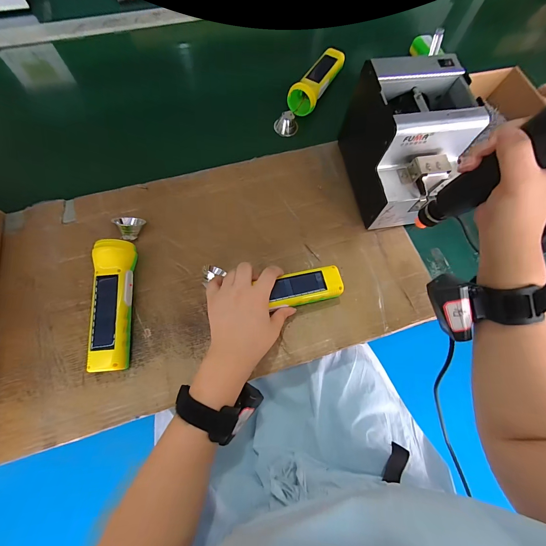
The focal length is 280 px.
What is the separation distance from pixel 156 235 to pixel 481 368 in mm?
452

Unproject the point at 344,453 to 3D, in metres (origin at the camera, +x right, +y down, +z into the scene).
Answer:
(0.097, 0.245, 0.379)

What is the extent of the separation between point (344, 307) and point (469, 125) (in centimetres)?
26.6

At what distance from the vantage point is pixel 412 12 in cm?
77.9

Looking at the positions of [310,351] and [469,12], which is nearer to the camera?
[310,351]

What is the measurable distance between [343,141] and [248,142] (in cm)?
64.2

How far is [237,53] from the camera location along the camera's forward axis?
0.87 m

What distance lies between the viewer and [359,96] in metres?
0.40

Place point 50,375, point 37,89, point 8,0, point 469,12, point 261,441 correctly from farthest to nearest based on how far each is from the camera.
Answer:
point 469,12
point 37,89
point 8,0
point 261,441
point 50,375

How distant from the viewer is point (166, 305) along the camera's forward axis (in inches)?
15.27

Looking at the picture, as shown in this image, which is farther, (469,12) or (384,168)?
(469,12)

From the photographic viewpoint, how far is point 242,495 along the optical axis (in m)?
0.34

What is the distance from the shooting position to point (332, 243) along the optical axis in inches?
17.06

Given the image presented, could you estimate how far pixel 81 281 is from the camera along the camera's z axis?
0.40 metres

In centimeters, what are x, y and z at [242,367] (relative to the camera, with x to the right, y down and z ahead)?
(-3.3, 10.3, 30.4)

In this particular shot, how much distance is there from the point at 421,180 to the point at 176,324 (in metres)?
0.38

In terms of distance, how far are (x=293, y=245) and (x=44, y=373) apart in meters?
0.37

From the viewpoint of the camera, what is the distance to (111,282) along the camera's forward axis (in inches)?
14.08

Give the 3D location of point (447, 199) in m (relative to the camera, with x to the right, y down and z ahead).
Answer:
(0.190, -0.080, 0.304)

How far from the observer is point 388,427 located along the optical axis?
41.0cm

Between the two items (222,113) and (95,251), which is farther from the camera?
(222,113)

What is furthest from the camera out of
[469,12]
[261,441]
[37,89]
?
[469,12]

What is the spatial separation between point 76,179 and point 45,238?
1.574ft
